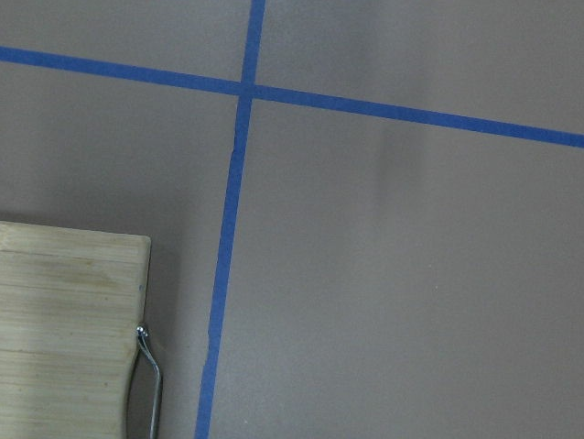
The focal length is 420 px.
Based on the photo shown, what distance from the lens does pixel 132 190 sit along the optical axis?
31.0 centimetres

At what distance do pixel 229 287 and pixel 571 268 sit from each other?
0.274 meters

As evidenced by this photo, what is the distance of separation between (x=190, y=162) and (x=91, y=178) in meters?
0.072

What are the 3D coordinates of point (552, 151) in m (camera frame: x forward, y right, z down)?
(0.337, 0.208, -0.054)

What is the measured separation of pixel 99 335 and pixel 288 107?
0.694ft

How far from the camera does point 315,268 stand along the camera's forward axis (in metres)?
0.323

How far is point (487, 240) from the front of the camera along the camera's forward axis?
0.334 m

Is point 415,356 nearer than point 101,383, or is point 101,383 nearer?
point 101,383

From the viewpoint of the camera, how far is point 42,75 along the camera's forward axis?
11.91 inches

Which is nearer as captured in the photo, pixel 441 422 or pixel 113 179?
pixel 113 179

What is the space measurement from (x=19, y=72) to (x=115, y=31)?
74 mm

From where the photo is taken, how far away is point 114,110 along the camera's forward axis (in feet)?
1.009

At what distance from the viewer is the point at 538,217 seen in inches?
13.29

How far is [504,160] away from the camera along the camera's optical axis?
13.15 inches

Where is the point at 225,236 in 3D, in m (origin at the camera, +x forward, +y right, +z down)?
(0.317, -0.050, 0.013)

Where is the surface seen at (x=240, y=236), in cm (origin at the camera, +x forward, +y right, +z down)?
(31.8, -3.9, 1.3)

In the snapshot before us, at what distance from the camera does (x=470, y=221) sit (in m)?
0.333

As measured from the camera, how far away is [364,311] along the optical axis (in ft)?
1.073

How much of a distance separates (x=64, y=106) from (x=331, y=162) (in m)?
0.199

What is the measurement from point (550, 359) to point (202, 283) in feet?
0.933
